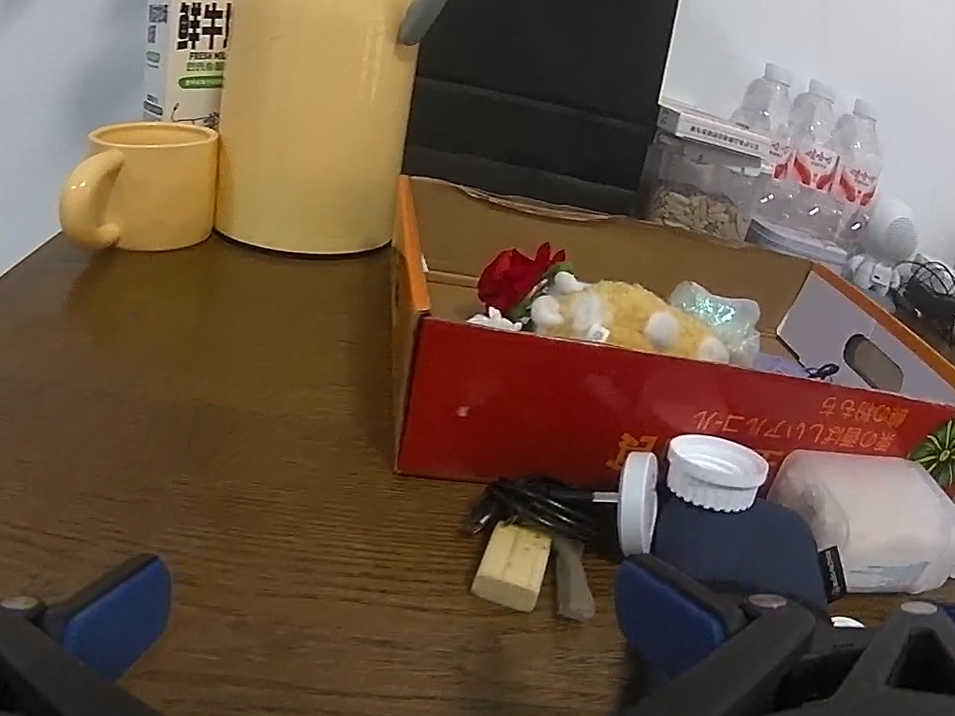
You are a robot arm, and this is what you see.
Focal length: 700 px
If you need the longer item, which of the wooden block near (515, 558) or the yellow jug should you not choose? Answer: the wooden block
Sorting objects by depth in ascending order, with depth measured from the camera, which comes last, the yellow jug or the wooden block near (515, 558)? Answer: the yellow jug
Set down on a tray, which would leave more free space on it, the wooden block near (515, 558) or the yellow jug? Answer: the wooden block
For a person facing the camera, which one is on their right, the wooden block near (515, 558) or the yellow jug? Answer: the yellow jug
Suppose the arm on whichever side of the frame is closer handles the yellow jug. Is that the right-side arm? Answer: no
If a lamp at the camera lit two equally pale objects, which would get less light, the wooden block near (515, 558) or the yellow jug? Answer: the yellow jug
